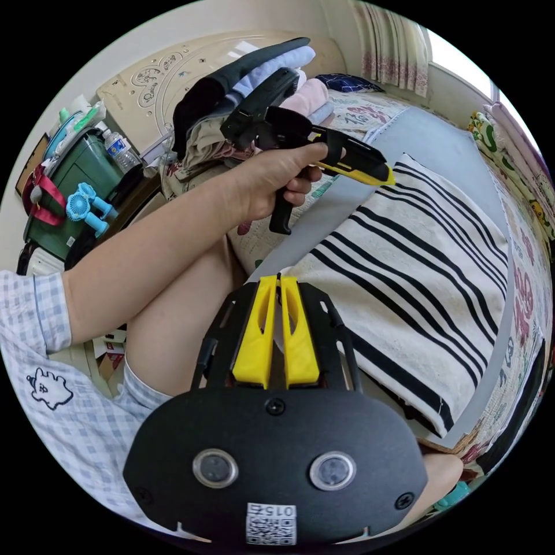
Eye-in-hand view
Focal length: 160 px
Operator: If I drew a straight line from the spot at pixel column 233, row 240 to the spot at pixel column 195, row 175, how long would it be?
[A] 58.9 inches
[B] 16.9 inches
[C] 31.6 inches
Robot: B
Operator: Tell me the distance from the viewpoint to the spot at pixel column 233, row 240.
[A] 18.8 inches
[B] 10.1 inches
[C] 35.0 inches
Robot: A
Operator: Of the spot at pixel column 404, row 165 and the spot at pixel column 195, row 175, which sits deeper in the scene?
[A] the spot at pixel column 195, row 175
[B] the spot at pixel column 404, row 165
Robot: A
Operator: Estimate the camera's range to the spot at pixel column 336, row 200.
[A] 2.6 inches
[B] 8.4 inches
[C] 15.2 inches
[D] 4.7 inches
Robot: C
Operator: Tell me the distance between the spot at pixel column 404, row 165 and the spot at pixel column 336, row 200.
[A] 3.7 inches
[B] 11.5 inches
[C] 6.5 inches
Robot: B
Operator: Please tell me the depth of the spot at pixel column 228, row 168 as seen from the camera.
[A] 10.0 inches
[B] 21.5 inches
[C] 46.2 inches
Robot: B
